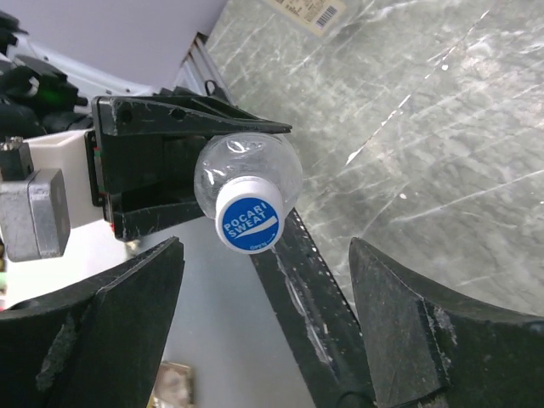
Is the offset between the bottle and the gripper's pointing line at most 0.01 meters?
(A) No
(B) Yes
(A)

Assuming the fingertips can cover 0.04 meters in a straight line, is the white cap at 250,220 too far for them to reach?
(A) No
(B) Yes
(A)

